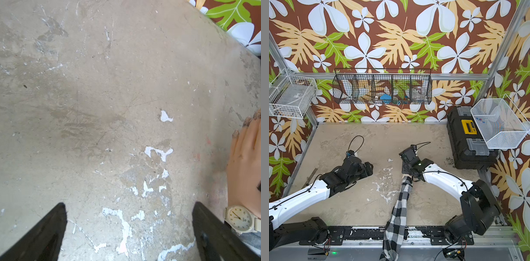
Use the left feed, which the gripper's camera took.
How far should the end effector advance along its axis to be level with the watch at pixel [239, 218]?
6.9 centimeters
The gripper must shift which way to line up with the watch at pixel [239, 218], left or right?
right
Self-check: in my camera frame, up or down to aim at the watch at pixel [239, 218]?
down
